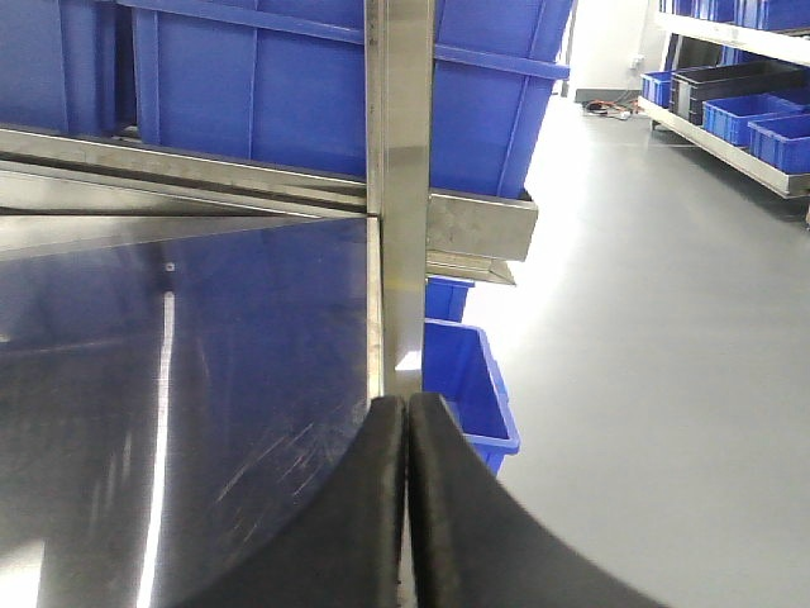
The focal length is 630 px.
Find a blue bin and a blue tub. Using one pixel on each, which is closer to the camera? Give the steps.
Blue bin: pixel (460, 370), depth ≈ 129.6 cm
Blue tub: pixel (57, 43), depth ≈ 66.3 cm
Depths: 66.3 < 129.6
Closer: blue tub
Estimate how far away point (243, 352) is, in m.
0.42
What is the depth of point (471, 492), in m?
0.08
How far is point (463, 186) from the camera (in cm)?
75.1
